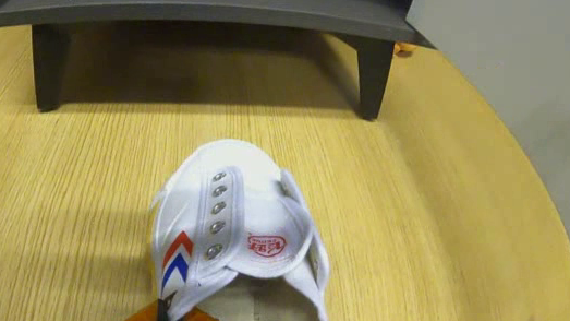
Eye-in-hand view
Q: Depth reading at point (339, 141)? I need it in cm.
A: 32.3 centimeters.
Q: If I'm looking through this camera, how far away is point (449, 201)? I need it in cm.
A: 30.8 centimeters.
Q: Find the distance between point (380, 190) and the camera. I need it in cm.
A: 29.5 centimeters.
Q: In this image, which is closer: point (69, 82) or point (33, 128)?
A: Point (33, 128).
